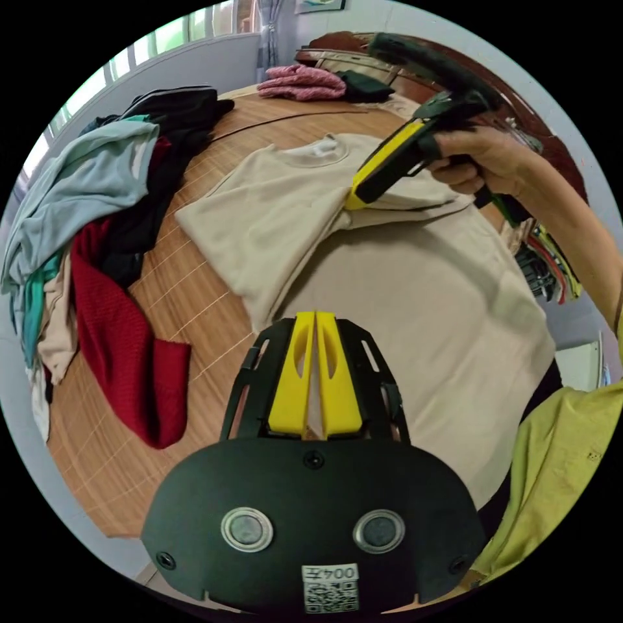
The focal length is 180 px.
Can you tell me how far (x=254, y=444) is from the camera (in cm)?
4.8

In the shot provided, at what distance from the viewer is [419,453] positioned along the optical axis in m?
0.045

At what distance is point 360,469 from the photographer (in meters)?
0.043

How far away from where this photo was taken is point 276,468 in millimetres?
43

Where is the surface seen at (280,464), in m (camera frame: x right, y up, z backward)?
(-0.010, -0.044, -0.044)

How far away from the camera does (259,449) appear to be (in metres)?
0.047

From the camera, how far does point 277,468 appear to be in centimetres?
4.3

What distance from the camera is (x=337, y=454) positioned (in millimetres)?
47

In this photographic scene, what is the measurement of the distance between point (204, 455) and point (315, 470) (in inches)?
1.43

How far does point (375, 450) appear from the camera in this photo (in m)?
0.047

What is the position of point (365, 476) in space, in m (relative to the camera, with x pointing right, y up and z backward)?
(0.015, -0.047, -0.041)

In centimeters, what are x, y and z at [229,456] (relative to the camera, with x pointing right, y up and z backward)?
(-2.7, -4.4, -4.4)

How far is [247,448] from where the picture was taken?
0.154 ft
